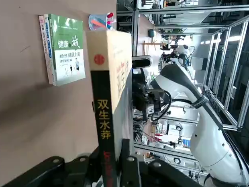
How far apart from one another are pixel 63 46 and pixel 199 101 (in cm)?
49.1

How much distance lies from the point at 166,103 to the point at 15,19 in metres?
0.473

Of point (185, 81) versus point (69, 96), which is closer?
point (185, 81)

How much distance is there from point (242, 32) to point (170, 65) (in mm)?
1965

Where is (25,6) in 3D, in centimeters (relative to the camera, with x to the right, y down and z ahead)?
(-29.2, -25.3, 45.7)

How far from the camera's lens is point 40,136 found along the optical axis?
1.839 ft

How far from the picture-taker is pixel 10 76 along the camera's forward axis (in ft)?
1.425

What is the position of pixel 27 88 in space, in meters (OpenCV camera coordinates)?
(-0.308, -0.015, 0.491)

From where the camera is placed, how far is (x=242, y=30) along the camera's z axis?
1850 mm

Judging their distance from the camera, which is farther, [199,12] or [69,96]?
[199,12]

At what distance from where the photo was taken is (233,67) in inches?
79.70

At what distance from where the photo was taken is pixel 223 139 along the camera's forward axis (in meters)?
0.430

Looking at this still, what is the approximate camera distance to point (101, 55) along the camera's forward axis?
83 mm

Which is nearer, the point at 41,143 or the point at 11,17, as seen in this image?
the point at 11,17

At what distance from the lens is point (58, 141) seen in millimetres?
657

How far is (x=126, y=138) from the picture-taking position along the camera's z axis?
0.528 ft

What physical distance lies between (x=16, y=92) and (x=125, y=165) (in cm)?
48.1

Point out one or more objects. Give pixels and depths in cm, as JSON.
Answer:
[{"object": "book", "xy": [111, 98], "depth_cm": 9.1}]
